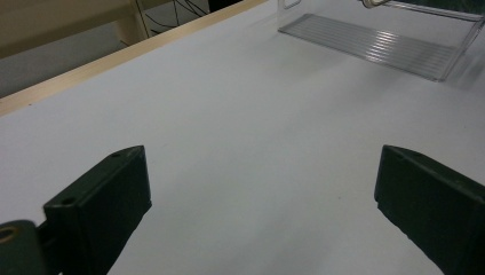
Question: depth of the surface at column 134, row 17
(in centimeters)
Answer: 160.4 centimeters, roughly.

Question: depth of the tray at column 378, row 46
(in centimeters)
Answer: 37.5 centimeters, roughly.

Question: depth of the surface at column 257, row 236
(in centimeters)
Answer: 18.3 centimeters, roughly.

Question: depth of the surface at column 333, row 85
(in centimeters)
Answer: 31.7 centimeters, roughly.

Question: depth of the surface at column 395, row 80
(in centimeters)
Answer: 31.7 centimeters, roughly.

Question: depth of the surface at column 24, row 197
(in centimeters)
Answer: 21.7 centimeters, roughly.

